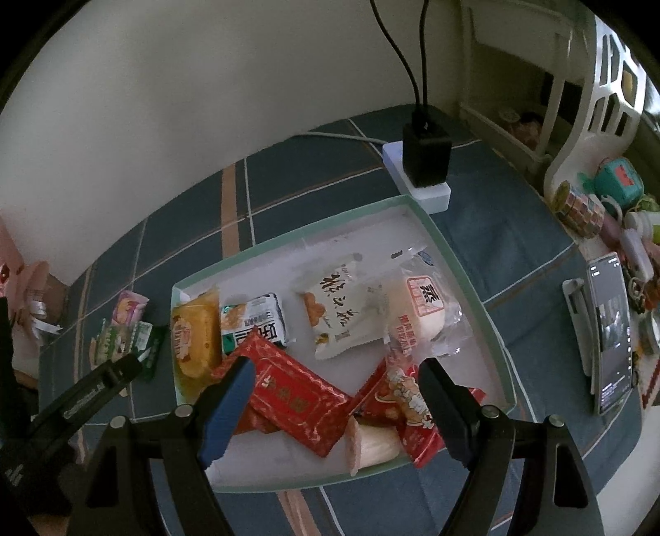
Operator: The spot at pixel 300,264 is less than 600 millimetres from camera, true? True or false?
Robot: True
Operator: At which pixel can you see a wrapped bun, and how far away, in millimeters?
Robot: 421,305, 170 millimetres
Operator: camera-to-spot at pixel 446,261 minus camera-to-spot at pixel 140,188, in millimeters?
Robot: -124 millimetres
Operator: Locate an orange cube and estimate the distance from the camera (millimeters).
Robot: I can't find the orange cube in this picture.
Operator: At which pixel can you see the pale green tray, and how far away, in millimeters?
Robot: 289,243, 261 millimetres
